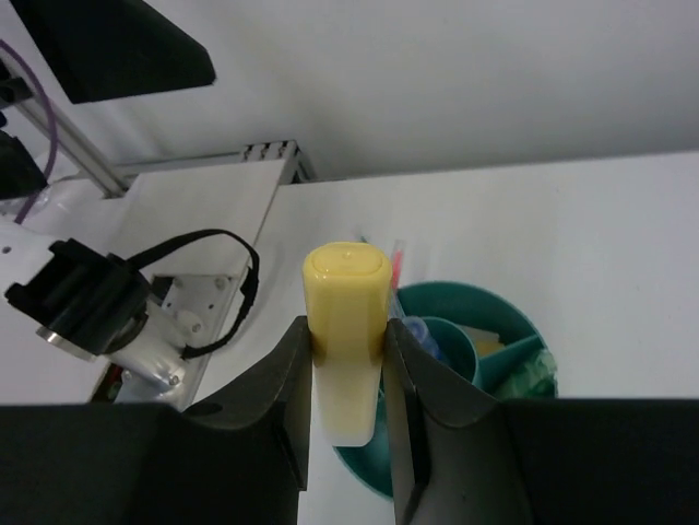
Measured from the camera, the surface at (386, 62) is 0.525 m away.
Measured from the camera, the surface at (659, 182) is 0.424 m away.
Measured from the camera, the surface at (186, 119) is 0.661 m away.
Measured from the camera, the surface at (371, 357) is 0.133 m away.
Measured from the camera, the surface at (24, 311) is 0.328 m away.
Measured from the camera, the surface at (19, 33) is 0.536 m away.
